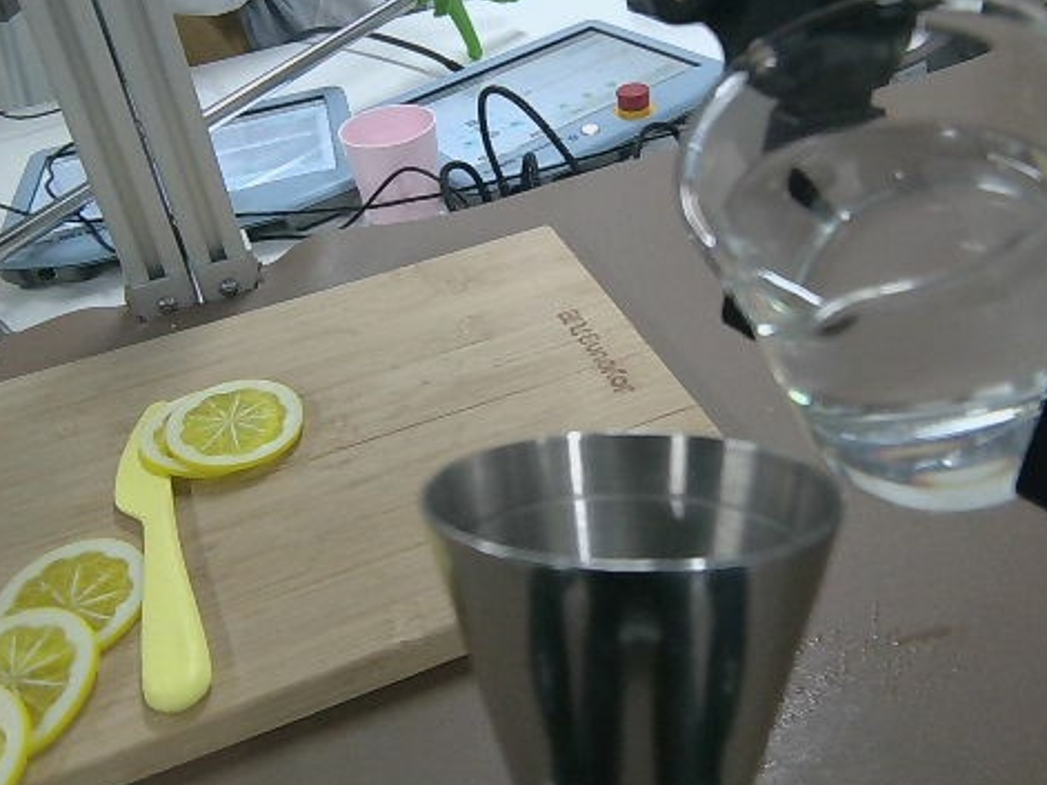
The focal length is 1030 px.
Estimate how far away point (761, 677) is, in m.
0.11
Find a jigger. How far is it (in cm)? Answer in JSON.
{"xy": [634, 574], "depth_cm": 10.0}
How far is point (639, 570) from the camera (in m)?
0.10
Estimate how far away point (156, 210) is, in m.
0.53
